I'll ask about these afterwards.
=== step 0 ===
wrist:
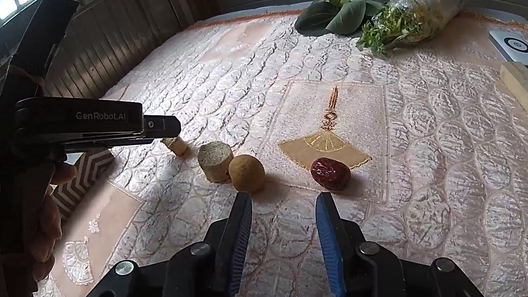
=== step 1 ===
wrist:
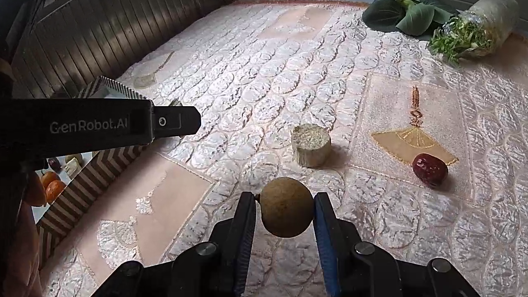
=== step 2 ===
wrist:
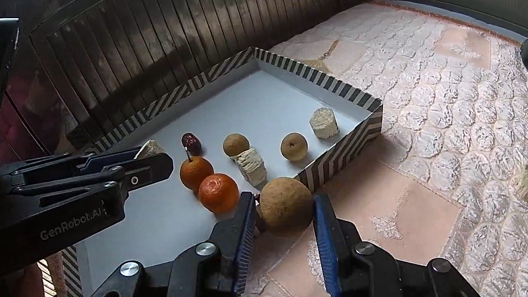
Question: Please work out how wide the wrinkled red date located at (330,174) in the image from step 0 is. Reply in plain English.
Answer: 2.0 cm wide.

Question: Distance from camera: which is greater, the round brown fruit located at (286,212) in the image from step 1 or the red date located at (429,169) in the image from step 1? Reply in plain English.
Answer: It would be the red date.

